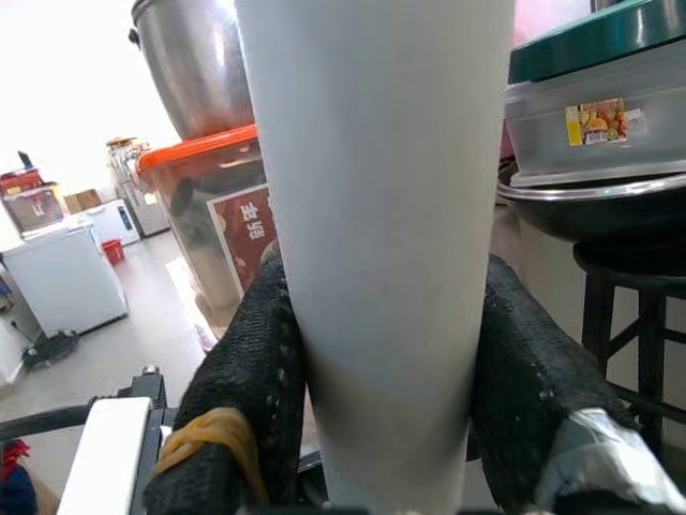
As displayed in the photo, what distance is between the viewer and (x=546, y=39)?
0.505 m

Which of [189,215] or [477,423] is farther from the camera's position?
[189,215]

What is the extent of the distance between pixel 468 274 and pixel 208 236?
602 millimetres

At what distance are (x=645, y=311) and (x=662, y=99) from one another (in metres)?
0.438

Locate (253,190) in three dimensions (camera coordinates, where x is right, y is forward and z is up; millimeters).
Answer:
(-131, 640, 88)

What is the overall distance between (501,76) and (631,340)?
910 mm

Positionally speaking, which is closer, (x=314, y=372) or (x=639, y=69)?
(x=314, y=372)

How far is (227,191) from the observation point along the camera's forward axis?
0.625m

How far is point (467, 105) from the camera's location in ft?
0.173

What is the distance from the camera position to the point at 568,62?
50.6 cm

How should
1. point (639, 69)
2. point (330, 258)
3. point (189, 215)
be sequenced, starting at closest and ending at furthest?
1. point (330, 258)
2. point (639, 69)
3. point (189, 215)

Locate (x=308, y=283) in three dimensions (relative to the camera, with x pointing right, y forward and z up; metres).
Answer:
(-0.005, 0.062, -0.005)

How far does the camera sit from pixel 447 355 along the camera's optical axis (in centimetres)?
6.2

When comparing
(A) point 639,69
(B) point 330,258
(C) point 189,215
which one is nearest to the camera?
(B) point 330,258

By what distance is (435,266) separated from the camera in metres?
0.057

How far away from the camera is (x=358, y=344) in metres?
0.063

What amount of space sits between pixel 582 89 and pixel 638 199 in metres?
0.152

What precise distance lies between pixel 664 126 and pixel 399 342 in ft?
1.884

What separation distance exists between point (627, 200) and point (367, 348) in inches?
21.18

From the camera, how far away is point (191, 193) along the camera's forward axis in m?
0.606

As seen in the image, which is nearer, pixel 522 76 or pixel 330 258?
pixel 330 258

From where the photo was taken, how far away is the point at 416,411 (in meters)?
0.066

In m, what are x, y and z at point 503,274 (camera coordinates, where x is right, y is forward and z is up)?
(0.030, 0.081, -0.004)
